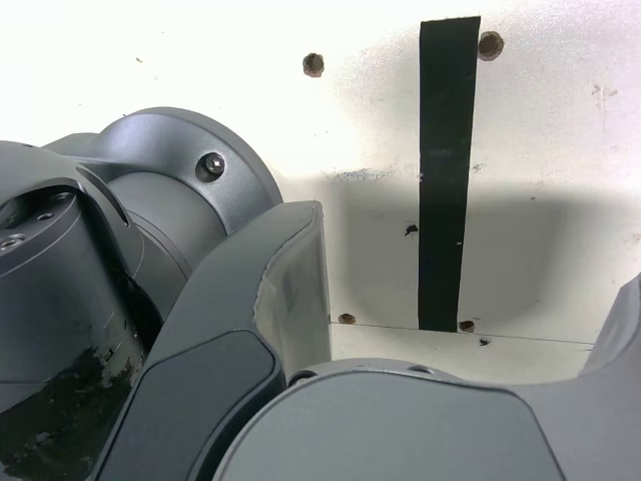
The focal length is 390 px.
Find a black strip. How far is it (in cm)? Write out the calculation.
Pixel: (444, 170)
Opposite edges: (419, 170), (468, 174)
Size in the image = √((468 - 419)² + (174 - 170)²) = 49 px
Actual size ≈ 2.0 cm
Depth = focal length · actual size / size in the image = 390 · 2.0 / 49 = 15.9 cm
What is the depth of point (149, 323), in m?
0.133
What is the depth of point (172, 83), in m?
0.171
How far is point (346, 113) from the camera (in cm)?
16.1
